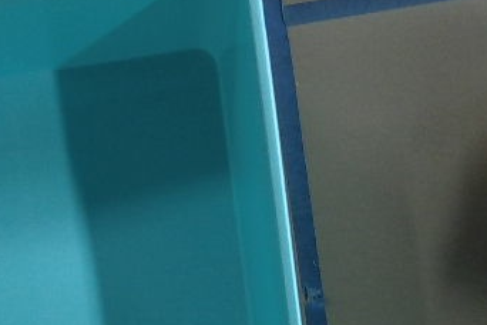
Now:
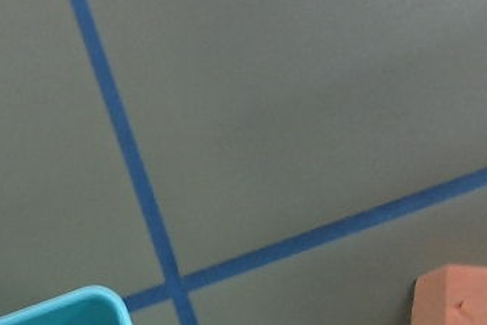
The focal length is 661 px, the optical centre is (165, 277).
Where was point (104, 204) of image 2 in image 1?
out of view
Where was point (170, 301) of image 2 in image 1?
hidden
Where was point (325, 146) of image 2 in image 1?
out of view
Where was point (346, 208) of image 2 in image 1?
out of view
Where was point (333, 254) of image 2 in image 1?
[468, 12]
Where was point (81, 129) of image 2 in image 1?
out of view
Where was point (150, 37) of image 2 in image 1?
out of view
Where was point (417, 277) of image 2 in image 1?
out of view
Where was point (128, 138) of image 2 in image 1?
out of view
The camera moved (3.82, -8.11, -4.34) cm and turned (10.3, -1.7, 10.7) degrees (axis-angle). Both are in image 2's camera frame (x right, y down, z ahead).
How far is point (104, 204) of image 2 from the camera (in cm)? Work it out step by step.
In image 1: out of view, so can't triangulate
Estimated depth ≈ 38.9 cm
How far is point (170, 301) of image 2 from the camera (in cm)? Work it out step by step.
In image 1: hidden, so can't triangulate
Estimated depth ≈ 38.0 cm
